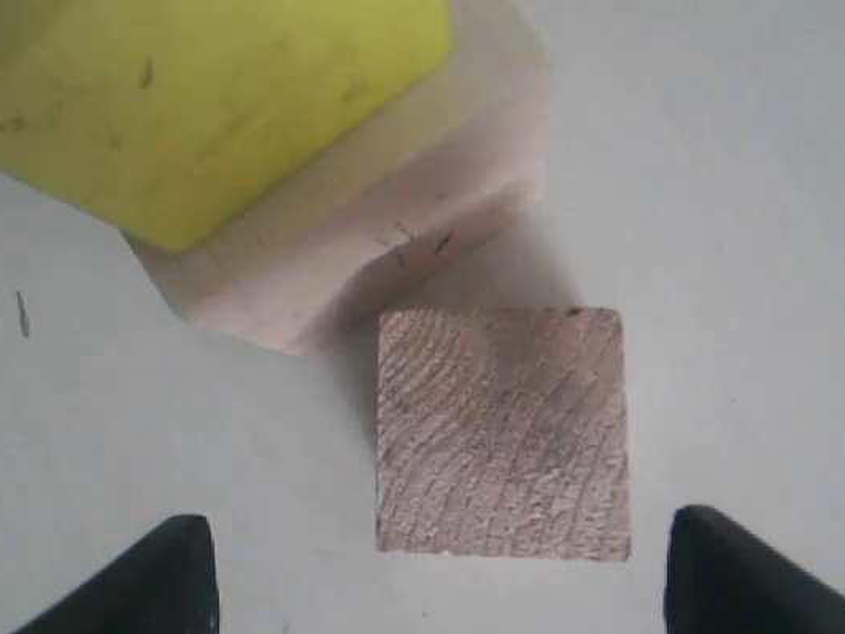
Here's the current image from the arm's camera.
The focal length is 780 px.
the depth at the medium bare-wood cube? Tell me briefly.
Seen from the camera, the medium bare-wood cube lies at a depth of 15.3cm.
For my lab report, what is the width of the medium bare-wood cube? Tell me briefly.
The real width of the medium bare-wood cube is roughly 4.8cm.
